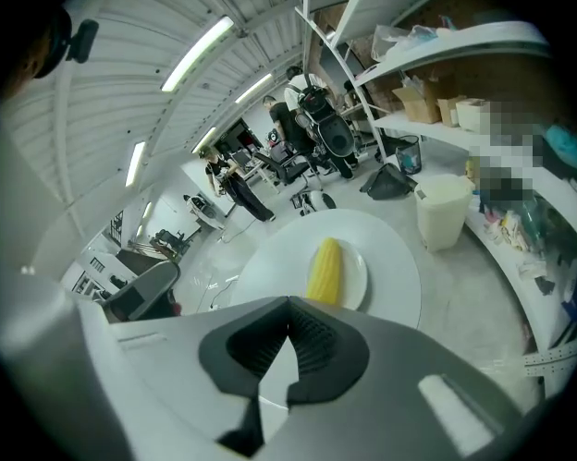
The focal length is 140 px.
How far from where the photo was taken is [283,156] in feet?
8.672

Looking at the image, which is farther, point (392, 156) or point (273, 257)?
point (392, 156)

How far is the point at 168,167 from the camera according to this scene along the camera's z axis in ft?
10.470

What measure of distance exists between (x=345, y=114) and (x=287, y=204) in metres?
1.738

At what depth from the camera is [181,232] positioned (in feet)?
13.735

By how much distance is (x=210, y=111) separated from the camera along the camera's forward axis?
110.18 inches

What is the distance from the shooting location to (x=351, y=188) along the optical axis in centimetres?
148.1

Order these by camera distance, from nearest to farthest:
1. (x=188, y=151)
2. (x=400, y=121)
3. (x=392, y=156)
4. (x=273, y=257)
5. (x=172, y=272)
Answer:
1. (x=172, y=272)
2. (x=273, y=257)
3. (x=400, y=121)
4. (x=392, y=156)
5. (x=188, y=151)

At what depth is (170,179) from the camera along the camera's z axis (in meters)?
3.379

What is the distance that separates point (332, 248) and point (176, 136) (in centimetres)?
436.6

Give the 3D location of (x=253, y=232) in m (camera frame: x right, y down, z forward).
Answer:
(-0.581, 0.031, 2.314)

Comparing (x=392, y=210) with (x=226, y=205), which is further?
(x=226, y=205)

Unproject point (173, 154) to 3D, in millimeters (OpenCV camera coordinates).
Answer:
(-3379, -2211, 3146)

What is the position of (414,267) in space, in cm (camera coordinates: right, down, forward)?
(21.1, 6.3, 18.4)

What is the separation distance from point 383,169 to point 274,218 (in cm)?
160.7

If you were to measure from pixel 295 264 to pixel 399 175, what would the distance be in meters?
1.288

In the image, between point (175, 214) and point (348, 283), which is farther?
point (175, 214)

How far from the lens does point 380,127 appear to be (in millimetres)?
936

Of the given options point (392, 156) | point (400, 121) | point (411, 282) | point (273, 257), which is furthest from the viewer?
point (392, 156)

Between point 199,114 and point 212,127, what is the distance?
1.972ft

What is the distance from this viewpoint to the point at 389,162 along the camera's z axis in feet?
3.718

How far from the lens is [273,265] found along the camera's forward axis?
1.403 ft

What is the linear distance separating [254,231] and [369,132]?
2.927 meters
